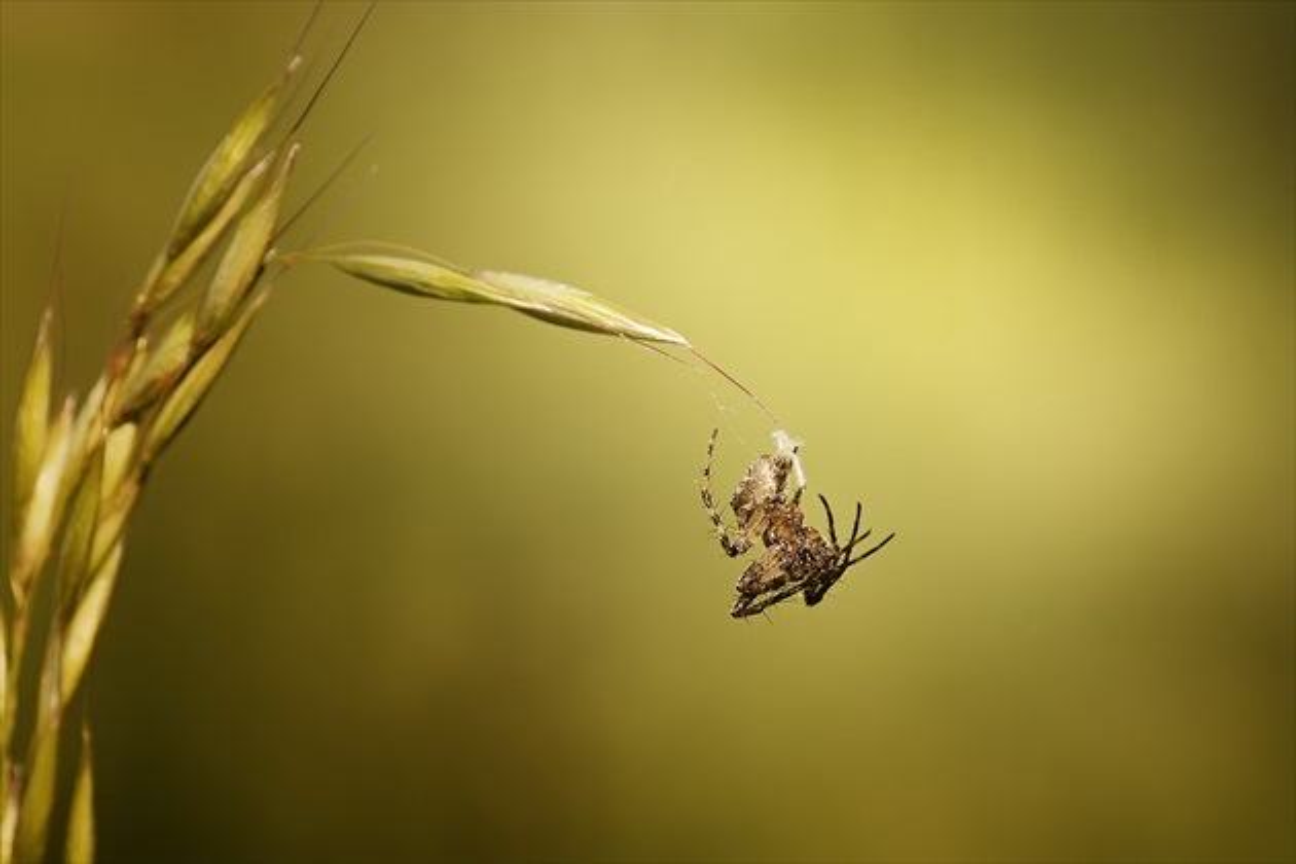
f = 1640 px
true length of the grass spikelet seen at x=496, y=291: 1.7 centimetres.
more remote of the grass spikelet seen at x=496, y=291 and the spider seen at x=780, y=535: The spider.
